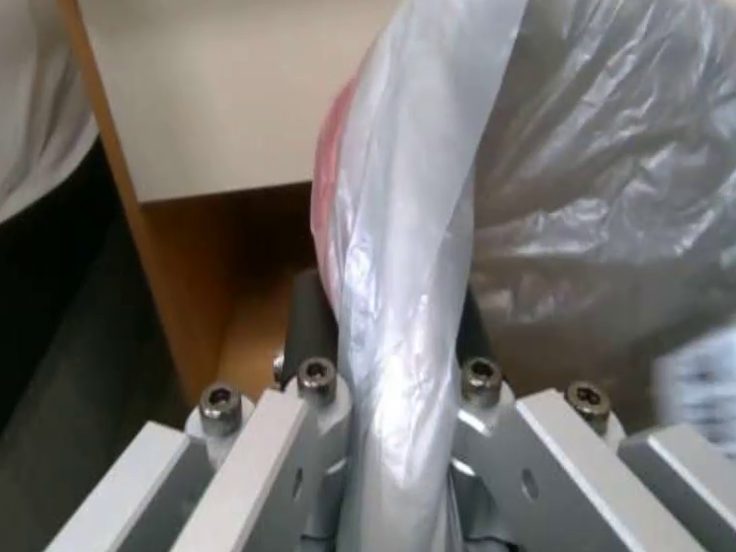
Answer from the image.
| estimated depth of pixel (79, 114) | 329 millimetres |
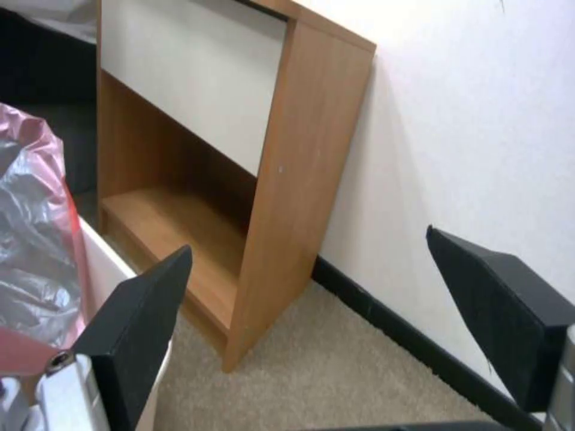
| estimated depth of pixel (477, 385) | 586 millimetres |
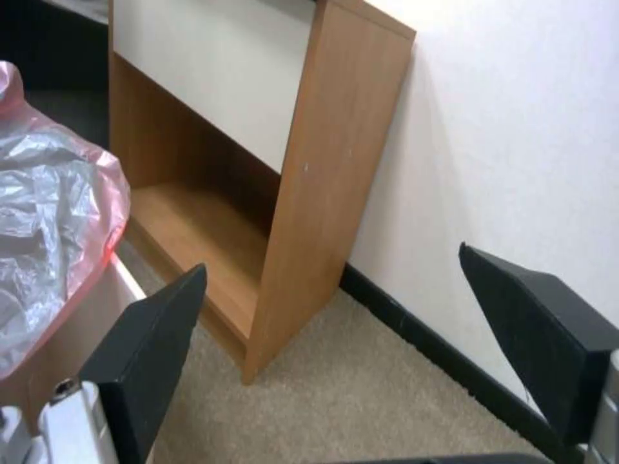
| estimated depth of pixel (532, 349) | 82 millimetres |
